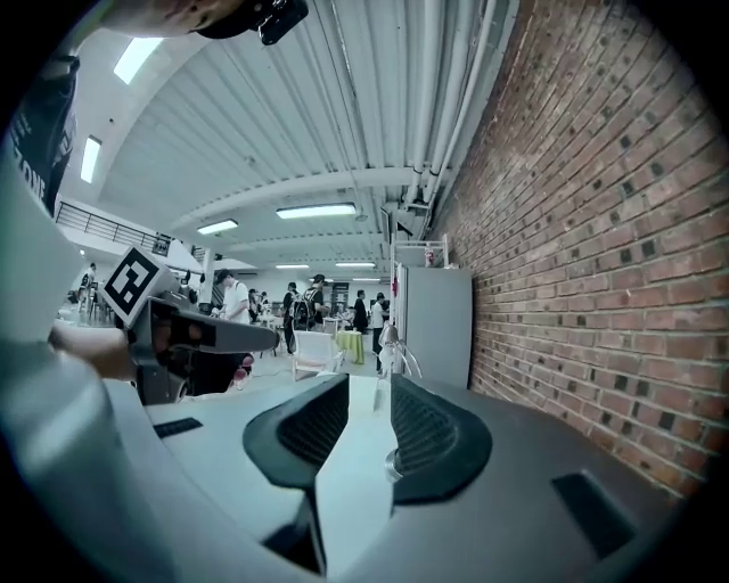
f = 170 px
- Is distance camera to the lamp at (392, 341) smaller than 30 inches? Return JSON.
- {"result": true}
- Is it more than 70 inches from the camera to point (516, 338)? Return JSON.
- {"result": false}
- Next, the distance between point (516, 338) and the lamp at (392, 341). I need it in inches. Return JSON.
- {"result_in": 30.2}
- Does the camera see point (428, 224) from a shorter distance than point (213, 347)? Return JSON.
- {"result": false}
- how far apart point (221, 323) and point (428, 224)
I need it in inches. Return JSON.
- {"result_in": 122.2}
- Check if point (360, 405) is closer to camera than point (406, 159). Return JSON.
- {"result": true}
- How far is point (386, 335) away from point (360, 405)? I need it in inches. Return JSON.
- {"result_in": 15.9}
